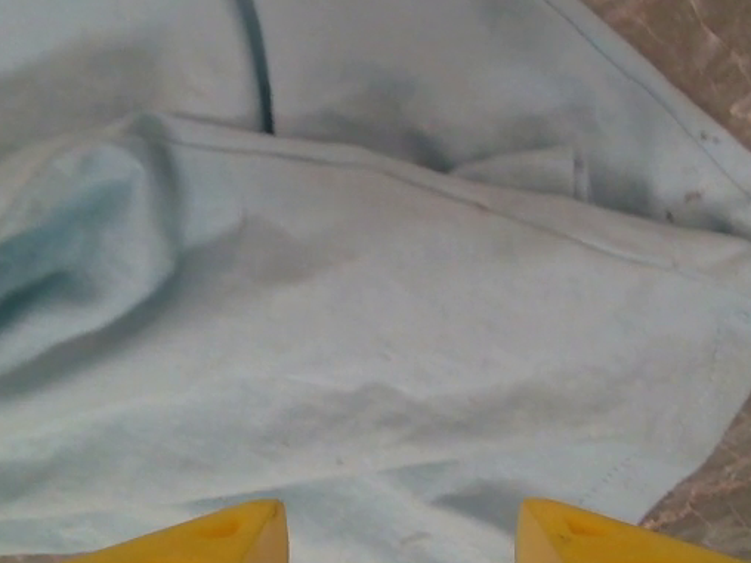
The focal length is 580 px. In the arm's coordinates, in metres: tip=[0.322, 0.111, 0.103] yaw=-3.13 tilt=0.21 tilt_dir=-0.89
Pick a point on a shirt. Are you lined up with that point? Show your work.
Shirt: pixel (364, 343)
Where the gripper would land: (433, 371)
Gap right in the picture: about -0.019 m
Gap up in the picture: about 0.007 m
Picture right, in the arm's axes = (cos(yaw), sin(yaw)) = (cos(-3.13), sin(-3.13)) = (-1.000, -0.012)
Picture up, in the arm's axes = (-sin(yaw), cos(yaw)) = (0.012, -1.000)
Move = gap right * picture right + gap up * picture up = -0.019 * (-1.000, -0.012) + 0.007 * (0.012, -1.000) = (0.019, -0.007) m
New position = tip + move = (0.322, 0.111) + (0.019, -0.007) = (0.341, 0.104) m
Length of the move = sqrt(0.019^2 + (-0.007)^2) = 0.02025 m
Lined up (within 0.02 m)? 0.02025 >= 0.02, so no
